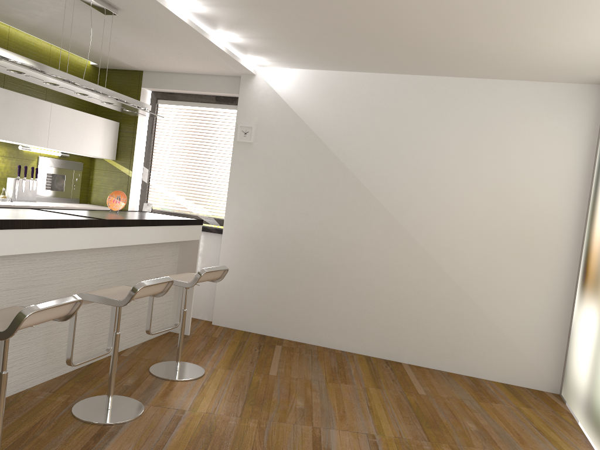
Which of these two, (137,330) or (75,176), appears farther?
(75,176)

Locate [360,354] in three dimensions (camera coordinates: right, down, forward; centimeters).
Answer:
(60, 128, 511)

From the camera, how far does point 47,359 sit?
352 cm

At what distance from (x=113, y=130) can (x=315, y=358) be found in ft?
11.1

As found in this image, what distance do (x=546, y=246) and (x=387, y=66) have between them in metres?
2.17

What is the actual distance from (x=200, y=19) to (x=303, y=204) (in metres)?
2.01

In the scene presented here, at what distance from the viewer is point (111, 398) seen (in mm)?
3192

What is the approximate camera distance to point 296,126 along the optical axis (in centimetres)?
528

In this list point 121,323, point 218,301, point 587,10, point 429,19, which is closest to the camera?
point 587,10

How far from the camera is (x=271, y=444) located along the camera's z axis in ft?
9.93

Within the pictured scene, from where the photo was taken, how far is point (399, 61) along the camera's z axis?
4570 mm

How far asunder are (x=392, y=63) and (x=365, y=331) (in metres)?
2.55

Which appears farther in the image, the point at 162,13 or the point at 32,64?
the point at 162,13

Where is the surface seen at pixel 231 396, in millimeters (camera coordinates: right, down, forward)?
(-484, 1210, 3656)

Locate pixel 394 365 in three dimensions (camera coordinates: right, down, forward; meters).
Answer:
(0.89, 1.32, 4.90)

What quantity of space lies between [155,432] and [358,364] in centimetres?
225

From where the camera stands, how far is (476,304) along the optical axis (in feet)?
15.8

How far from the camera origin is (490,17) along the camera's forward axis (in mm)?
3361

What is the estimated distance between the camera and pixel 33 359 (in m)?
3.39

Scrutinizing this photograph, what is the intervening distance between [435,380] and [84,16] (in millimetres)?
4229

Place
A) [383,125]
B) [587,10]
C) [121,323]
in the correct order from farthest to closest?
1. [383,125]
2. [121,323]
3. [587,10]

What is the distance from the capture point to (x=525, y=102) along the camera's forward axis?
4691mm
